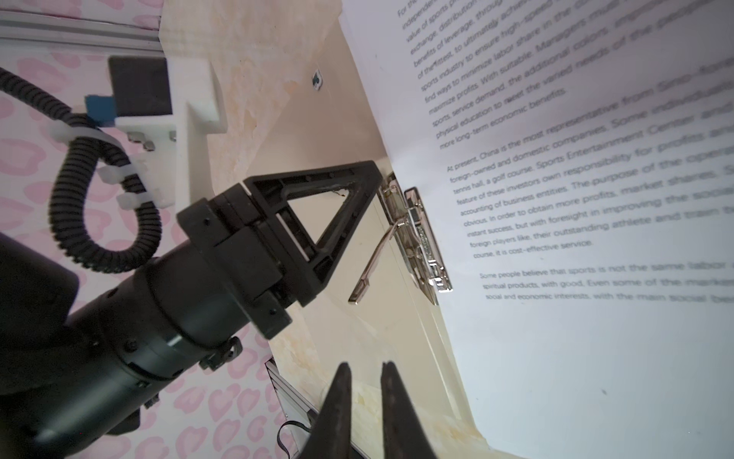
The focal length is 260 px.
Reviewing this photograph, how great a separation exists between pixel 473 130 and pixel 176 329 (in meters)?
0.17

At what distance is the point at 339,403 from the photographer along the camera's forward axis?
0.07 metres

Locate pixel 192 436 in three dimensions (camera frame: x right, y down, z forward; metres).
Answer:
(-0.390, 0.436, 0.578)

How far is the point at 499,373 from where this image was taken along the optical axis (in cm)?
17.6

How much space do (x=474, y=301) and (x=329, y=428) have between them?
13.6 cm

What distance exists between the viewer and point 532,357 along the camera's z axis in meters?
0.16

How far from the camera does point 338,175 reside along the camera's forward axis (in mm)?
149

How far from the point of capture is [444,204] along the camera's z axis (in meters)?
0.17

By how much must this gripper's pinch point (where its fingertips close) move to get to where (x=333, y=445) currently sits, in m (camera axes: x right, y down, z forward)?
(-0.006, -0.004, -0.035)

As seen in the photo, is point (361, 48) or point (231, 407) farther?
point (231, 407)

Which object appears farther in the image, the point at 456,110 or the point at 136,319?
the point at 456,110

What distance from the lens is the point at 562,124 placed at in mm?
112

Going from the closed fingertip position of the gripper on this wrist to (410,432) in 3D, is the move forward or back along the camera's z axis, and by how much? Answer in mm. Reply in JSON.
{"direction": "back", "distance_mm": 33}

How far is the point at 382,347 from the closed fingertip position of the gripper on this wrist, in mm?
184

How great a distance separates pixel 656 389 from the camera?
4.68 inches

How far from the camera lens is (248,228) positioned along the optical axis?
4.50 inches

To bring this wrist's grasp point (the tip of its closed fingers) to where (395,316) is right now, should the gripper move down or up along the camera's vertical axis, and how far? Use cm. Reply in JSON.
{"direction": "down", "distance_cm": 2.4}

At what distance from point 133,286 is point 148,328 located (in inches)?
0.87

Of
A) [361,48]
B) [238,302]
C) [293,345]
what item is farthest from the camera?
[293,345]

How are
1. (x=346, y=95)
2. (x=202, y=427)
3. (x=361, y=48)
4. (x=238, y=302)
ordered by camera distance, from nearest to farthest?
1. (x=238, y=302)
2. (x=361, y=48)
3. (x=346, y=95)
4. (x=202, y=427)

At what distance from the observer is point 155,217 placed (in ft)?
0.43

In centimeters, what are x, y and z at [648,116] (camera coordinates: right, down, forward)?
(10.5, -3.9, 9.5)

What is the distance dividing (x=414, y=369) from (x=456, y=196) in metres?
0.16

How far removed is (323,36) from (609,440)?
0.990ft

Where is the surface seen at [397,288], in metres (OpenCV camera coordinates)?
(0.028, 0.047, 0.222)

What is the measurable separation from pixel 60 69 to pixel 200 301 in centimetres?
63.0
